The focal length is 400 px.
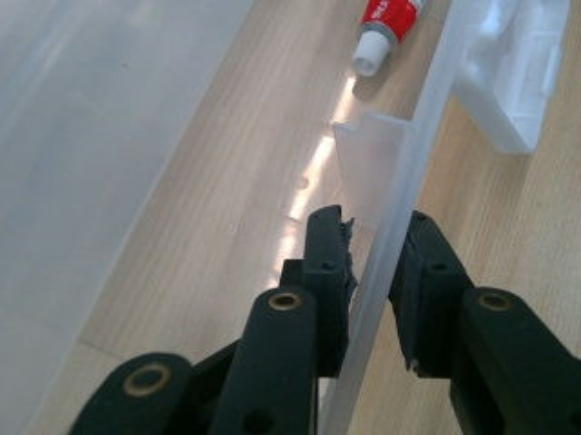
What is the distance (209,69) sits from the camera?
0.708 ft

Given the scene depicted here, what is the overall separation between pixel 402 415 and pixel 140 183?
16.1 centimetres

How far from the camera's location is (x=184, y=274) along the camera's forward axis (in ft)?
0.612

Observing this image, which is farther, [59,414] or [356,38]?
[356,38]

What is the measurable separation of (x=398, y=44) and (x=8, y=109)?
8.38 inches

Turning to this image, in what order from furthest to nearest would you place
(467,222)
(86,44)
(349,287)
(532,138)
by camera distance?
(86,44) > (467,222) > (532,138) > (349,287)

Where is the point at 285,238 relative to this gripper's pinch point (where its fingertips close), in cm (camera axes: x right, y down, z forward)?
(-2.2, 0.2, 7.1)

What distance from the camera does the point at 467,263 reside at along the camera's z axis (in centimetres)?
16.5

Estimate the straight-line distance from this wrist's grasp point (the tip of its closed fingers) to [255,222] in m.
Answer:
0.084

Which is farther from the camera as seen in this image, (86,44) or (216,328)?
(86,44)

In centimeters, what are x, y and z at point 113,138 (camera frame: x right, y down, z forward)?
(-9.1, -4.1, 21.4)

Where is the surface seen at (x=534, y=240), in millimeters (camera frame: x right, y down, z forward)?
(107, 10, 163)

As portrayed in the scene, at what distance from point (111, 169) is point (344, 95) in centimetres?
12.4

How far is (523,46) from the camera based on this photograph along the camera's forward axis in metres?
0.129

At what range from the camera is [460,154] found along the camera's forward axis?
17.9cm

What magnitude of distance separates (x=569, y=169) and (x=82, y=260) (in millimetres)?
232

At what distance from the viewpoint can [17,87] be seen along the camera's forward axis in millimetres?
234

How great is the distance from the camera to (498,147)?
0.122 metres

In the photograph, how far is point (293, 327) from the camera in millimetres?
66

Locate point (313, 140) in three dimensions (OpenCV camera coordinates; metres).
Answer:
(0.012, -0.038, 0.194)

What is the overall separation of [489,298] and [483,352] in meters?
0.013

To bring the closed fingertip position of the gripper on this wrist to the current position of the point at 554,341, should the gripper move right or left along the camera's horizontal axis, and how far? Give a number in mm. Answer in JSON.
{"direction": "right", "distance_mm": 20}

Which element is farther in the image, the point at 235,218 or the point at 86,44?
the point at 86,44

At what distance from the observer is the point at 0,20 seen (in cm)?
25.0

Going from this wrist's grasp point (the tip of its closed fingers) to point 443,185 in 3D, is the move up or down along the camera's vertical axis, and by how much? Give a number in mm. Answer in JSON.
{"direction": "up", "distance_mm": 22}

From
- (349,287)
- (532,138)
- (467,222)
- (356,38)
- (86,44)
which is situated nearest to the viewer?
(349,287)

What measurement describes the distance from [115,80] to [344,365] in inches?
8.20
